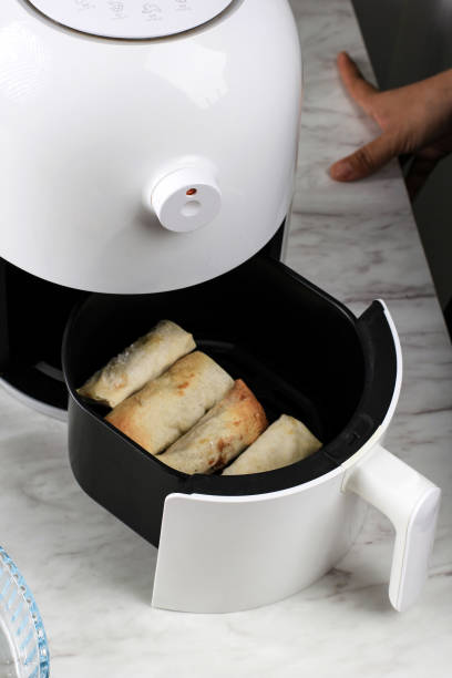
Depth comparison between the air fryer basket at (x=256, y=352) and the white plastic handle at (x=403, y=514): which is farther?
The air fryer basket
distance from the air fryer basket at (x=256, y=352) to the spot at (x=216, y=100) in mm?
254 millimeters
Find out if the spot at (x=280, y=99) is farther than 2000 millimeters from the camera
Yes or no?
No
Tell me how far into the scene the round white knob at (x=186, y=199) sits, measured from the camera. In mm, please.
915 millimeters
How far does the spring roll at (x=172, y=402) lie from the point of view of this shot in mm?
1033 millimeters
